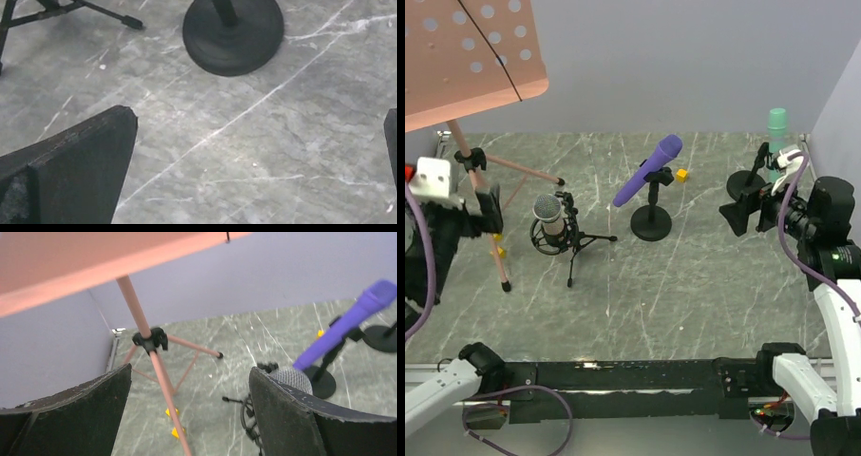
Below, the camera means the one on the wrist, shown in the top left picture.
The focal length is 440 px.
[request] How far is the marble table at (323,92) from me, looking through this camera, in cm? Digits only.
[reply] 42.5
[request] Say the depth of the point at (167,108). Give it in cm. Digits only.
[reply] 46.5
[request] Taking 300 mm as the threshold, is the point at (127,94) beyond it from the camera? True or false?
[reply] True
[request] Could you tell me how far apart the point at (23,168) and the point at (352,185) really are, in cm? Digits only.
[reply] 34.9
